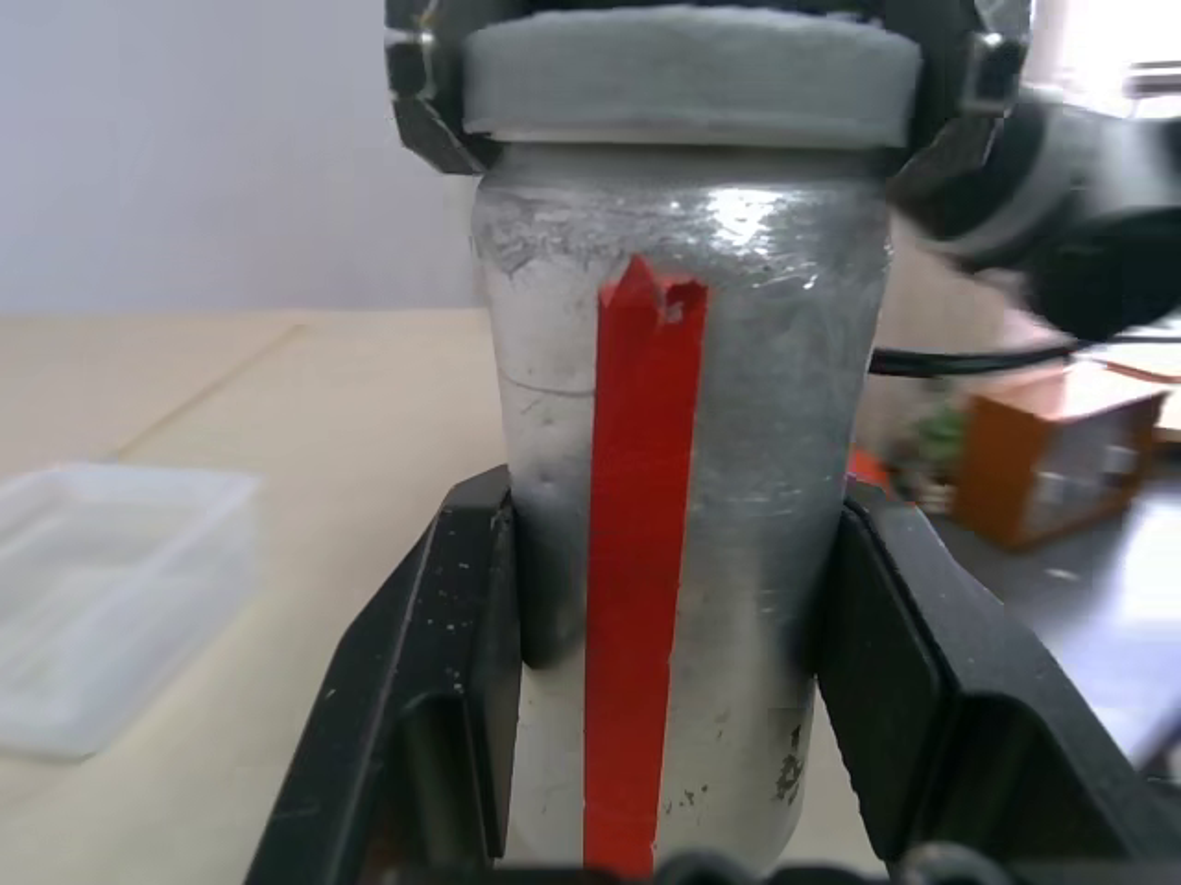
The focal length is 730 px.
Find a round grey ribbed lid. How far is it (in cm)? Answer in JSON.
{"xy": [661, 74], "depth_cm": 5.8}
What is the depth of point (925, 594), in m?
0.067
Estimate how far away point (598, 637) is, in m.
0.076
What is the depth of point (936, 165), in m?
0.070
